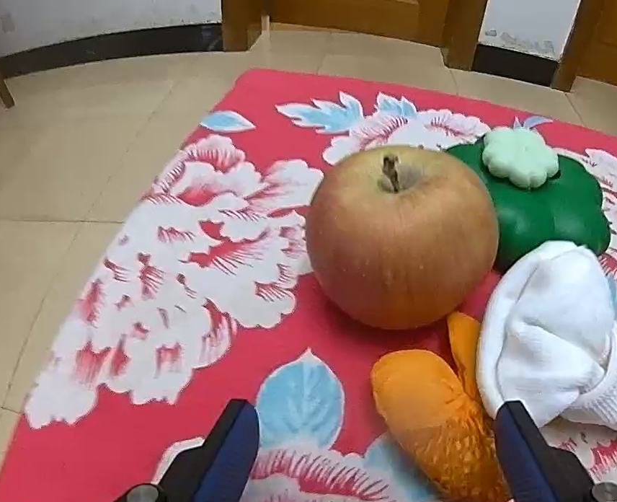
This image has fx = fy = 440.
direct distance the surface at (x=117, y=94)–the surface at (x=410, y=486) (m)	1.683
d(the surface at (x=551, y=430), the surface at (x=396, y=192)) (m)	0.106
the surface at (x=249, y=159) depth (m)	0.250
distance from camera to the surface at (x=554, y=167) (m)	0.185
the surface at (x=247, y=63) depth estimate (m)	1.588
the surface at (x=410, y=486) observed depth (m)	0.128
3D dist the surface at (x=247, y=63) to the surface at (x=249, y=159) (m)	1.511
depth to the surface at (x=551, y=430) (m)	0.137
